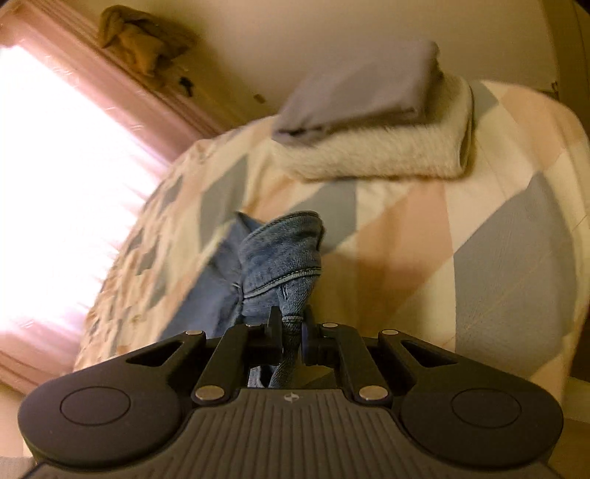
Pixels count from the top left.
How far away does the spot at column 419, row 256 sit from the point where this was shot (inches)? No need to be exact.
10in.
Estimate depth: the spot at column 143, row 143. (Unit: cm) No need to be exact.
163cm.
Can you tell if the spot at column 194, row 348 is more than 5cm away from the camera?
Yes.
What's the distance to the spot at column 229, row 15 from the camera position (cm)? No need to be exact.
115cm.
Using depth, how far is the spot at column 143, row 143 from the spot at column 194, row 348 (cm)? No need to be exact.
200cm.
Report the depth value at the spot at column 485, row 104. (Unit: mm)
264mm.
